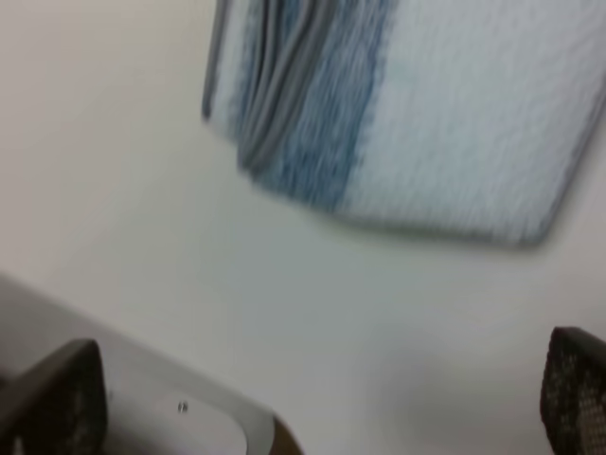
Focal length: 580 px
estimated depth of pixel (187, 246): 33 cm
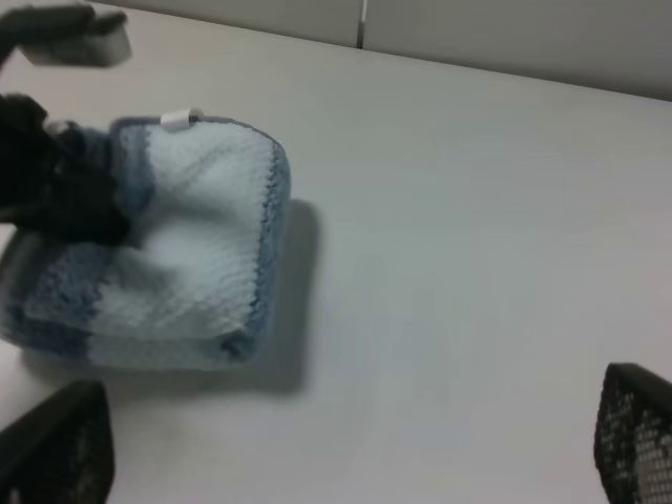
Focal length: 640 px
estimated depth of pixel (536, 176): 57 cm
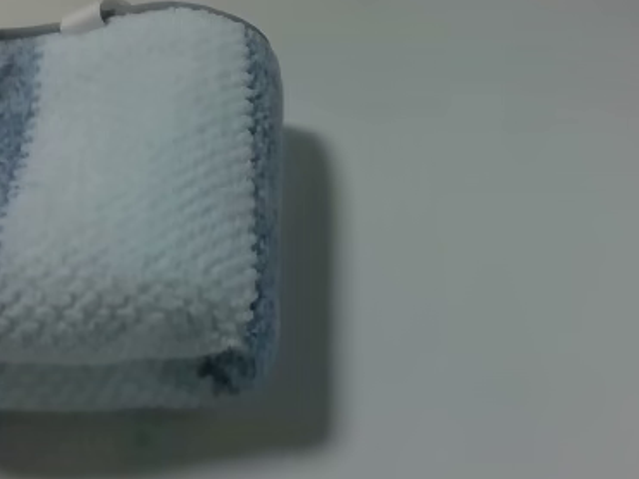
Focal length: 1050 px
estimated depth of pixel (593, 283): 48 cm
